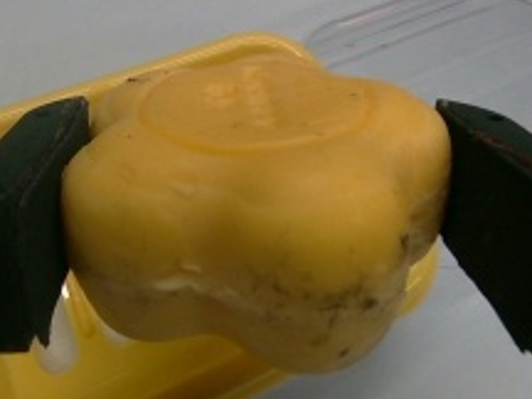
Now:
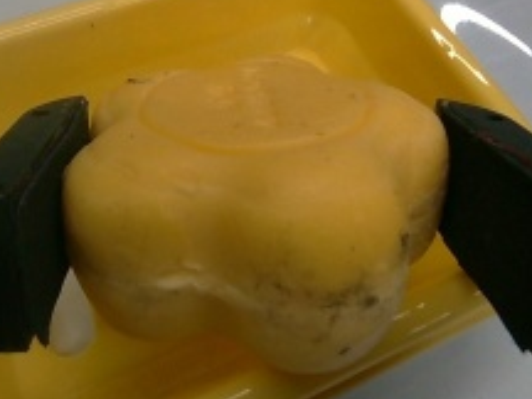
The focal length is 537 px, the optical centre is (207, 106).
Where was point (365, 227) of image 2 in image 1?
on the gripper
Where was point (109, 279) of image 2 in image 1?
on the gripper
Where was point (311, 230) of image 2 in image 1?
moved
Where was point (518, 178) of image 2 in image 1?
on the gripper
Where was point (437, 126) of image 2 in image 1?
on the gripper
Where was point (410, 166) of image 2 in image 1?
on the gripper
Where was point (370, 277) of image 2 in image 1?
on the gripper
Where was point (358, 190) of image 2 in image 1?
on the gripper
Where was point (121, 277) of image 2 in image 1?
on the gripper
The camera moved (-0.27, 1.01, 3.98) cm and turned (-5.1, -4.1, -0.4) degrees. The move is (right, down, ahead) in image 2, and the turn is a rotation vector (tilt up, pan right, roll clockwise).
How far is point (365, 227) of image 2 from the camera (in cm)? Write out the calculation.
Match in image 1: it moves with the camera, so can't triangulate
Depth by eye ≈ 7.2 cm
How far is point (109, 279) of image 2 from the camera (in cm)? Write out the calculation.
Match in image 1: it moves with the camera, so can't triangulate
Depth by eye ≈ 7.9 cm
